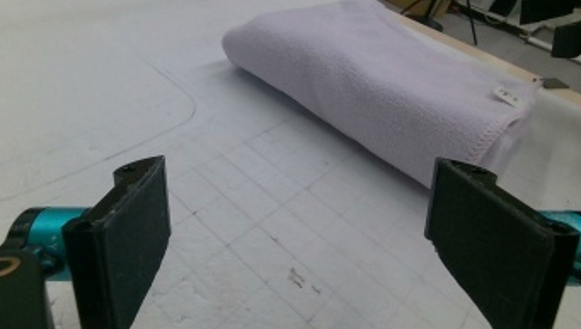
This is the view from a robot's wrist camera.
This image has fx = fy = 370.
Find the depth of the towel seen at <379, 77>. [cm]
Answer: Looks like 22.5 centimetres.
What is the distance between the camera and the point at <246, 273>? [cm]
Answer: It's 15.9 centimetres away.
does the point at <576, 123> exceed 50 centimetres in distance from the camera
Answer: No.
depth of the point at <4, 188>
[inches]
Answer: 6.2 inches, roughly.
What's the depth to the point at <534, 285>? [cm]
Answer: Looks like 6.9 centimetres.
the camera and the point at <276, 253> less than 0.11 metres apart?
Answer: No.
